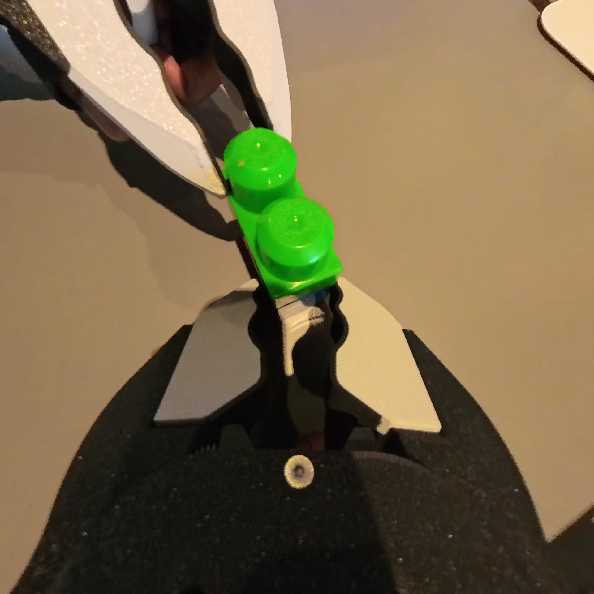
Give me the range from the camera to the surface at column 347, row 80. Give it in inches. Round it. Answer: 8
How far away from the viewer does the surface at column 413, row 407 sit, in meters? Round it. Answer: 0.07
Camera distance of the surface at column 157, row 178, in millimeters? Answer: 172
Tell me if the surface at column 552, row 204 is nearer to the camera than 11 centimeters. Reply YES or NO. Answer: NO.
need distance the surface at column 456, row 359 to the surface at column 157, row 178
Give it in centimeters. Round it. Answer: 23
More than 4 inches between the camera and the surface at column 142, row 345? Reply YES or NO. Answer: YES.
